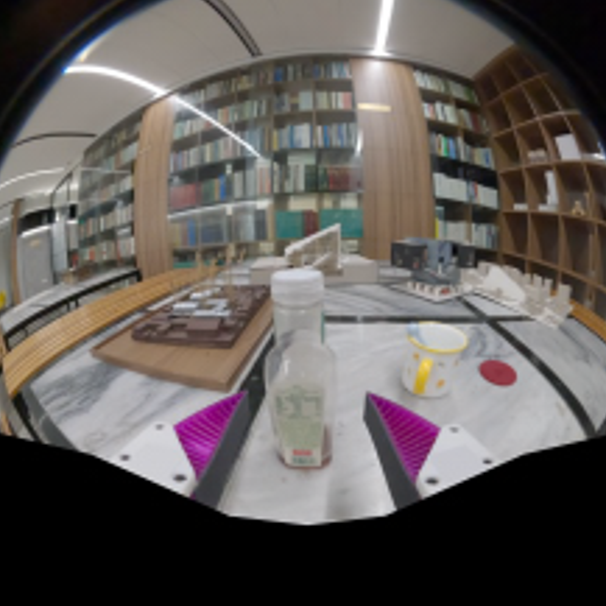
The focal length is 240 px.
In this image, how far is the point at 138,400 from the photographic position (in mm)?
316

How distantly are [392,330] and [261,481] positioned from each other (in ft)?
1.501

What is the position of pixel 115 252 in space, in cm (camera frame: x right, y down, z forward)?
(-288.0, -77.1, 284.9)

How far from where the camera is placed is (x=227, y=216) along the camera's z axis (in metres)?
2.458

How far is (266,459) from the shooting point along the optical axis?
9.36 inches

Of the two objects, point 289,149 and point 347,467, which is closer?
point 347,467

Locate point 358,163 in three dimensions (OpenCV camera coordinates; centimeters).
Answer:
(55.6, -140.8, 212.6)

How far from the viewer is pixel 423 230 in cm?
219.9

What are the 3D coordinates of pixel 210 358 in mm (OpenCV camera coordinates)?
(-181, 109, 447)

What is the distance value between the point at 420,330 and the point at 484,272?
1.286 metres

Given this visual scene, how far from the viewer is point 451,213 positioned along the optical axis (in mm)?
2386

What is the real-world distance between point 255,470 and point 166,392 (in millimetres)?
222

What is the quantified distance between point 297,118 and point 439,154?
1601mm

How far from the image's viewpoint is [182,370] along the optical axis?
1.334 ft

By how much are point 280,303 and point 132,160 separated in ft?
12.728

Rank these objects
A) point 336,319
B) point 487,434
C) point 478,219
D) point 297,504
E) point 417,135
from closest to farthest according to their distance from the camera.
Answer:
point 297,504
point 487,434
point 336,319
point 417,135
point 478,219

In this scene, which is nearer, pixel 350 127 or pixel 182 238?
pixel 350 127

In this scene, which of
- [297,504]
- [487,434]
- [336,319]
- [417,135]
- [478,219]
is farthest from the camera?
[478,219]

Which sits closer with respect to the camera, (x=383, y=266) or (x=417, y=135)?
(x=383, y=266)

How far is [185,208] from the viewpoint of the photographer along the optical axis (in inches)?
98.54

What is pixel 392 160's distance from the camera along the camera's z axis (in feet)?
6.677

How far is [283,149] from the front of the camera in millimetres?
2165

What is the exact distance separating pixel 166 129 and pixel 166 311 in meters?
3.122
